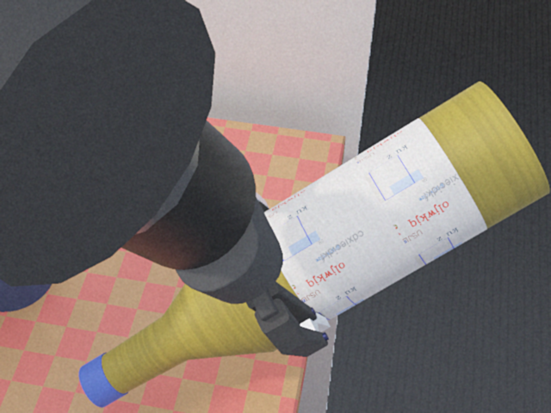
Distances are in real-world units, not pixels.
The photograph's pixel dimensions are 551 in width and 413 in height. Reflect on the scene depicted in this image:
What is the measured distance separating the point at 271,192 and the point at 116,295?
146mm

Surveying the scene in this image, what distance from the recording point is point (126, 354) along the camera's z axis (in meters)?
0.469

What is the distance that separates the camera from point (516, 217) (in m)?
1.658

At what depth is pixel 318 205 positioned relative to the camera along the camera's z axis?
1.411 ft

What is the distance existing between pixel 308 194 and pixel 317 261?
42mm

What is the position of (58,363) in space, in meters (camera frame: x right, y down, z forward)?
(-0.150, 0.108, 0.522)

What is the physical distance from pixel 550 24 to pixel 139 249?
1968 millimetres

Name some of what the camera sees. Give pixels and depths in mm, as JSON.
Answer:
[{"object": "bottle", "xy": [353, 234], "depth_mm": 419}]

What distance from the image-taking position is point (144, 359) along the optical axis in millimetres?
465

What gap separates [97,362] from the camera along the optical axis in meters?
0.476

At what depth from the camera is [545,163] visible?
1746 millimetres

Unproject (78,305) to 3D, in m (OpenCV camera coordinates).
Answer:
(-0.142, 0.071, 0.549)

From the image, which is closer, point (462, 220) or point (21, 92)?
point (21, 92)

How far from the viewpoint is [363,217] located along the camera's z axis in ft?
1.371

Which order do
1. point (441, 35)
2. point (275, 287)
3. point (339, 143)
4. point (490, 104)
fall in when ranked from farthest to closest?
1. point (441, 35)
2. point (339, 143)
3. point (490, 104)
4. point (275, 287)

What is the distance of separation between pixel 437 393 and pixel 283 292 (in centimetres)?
114.7

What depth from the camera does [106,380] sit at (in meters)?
0.469

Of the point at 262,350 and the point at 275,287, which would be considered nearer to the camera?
the point at 275,287
